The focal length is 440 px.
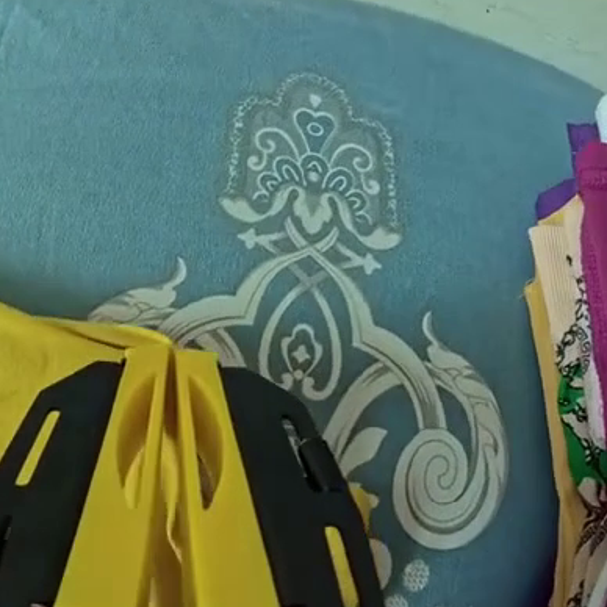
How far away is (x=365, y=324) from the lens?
264mm

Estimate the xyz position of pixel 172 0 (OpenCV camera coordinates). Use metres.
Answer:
(-0.094, -0.271, 0.331)

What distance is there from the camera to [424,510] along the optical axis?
237mm

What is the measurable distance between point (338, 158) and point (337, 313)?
0.360ft

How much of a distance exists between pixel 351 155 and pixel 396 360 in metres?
0.141

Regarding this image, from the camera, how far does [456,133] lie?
0.327m

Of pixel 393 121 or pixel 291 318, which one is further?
pixel 393 121

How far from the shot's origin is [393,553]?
226 mm

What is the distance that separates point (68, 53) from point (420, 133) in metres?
0.281

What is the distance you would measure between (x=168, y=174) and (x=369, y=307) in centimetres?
15.3

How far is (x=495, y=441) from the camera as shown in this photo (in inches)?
10.12

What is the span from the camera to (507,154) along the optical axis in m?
0.330

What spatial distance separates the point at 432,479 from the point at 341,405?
70 millimetres

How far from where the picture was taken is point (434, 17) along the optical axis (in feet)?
1.233

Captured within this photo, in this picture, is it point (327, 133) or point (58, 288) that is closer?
point (58, 288)

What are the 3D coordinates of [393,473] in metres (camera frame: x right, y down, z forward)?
(0.055, 0.093, 0.240)

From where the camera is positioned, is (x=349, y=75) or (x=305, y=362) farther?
(x=349, y=75)

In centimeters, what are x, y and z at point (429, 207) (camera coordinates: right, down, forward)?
(8.7, -6.5, 29.9)

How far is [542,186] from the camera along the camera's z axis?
1.069 ft

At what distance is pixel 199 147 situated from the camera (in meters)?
0.283

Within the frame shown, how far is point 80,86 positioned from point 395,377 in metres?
0.302
